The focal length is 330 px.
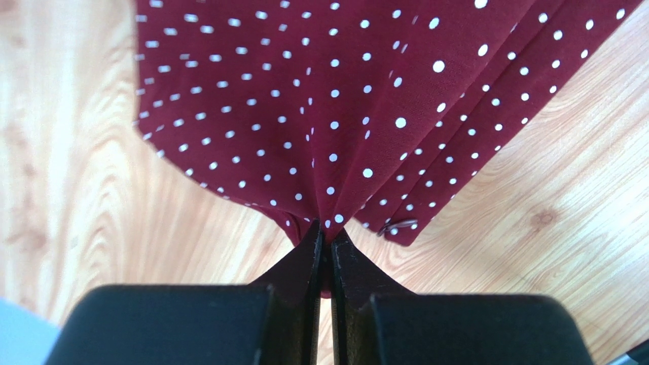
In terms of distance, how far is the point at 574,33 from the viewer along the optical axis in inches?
5.87

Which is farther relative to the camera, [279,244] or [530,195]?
[279,244]

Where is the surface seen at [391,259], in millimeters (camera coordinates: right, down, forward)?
(43, 51, 226)

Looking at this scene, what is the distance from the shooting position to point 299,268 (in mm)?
90

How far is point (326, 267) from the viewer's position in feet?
0.37

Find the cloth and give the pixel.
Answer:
(334, 114)

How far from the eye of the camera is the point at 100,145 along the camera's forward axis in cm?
22.8

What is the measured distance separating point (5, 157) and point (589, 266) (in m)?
0.42

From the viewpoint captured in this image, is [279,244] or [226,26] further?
[279,244]

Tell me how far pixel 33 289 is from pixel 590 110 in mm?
463

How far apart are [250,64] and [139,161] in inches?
4.40

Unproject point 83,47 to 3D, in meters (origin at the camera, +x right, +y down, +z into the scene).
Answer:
(-0.151, -0.085, 0.200)

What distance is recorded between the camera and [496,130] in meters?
0.17

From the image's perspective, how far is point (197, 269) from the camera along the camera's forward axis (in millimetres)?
263

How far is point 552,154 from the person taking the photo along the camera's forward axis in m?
0.18

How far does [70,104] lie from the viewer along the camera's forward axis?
0.22 meters

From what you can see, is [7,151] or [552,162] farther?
[7,151]

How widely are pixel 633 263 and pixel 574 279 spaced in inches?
1.26
